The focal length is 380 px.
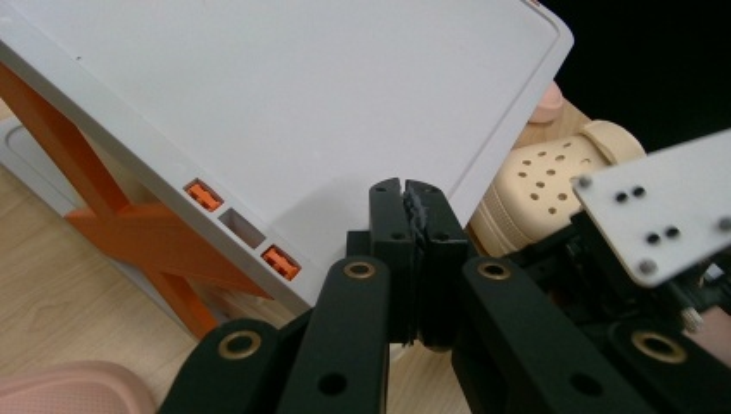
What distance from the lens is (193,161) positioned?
0.103 m

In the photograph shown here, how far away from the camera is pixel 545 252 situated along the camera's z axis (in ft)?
0.721

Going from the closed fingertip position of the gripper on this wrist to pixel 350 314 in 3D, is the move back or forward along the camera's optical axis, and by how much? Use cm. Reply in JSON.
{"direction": "back", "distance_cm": 5.1}

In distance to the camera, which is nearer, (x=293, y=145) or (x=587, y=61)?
(x=293, y=145)

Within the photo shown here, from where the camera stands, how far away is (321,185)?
11.4 centimetres

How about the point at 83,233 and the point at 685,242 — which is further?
the point at 83,233

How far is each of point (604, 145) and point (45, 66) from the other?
1.212ft

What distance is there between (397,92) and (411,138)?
0.023 metres

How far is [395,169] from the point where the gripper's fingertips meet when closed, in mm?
22

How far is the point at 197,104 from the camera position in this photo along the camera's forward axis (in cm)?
11.2

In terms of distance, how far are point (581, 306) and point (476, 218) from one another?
0.137m

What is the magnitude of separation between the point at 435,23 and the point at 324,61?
0.073 m

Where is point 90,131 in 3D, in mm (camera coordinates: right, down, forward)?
(-75, -21, 101)

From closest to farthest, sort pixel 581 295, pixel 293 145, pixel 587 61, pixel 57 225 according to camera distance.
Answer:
pixel 293 145
pixel 581 295
pixel 57 225
pixel 587 61

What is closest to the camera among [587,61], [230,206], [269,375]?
[269,375]

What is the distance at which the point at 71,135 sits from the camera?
0.124m

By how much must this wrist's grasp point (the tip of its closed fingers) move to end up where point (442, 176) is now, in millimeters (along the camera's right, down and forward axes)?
(17, -13, 22)

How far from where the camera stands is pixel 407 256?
0.076 meters

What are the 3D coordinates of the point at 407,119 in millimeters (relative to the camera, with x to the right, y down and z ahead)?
(16, -33, 142)

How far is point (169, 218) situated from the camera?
0.114m

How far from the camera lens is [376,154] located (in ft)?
0.421

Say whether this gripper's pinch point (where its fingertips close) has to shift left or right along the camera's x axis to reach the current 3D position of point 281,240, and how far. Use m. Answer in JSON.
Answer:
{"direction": "left", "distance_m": 0.032}

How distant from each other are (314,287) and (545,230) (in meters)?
0.259

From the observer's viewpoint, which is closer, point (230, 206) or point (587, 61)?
point (230, 206)

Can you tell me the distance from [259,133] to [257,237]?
1.41 inches

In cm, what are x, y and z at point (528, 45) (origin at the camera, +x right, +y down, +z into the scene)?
(8.9, -8.9, 20.4)

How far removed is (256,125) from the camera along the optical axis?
11.6cm
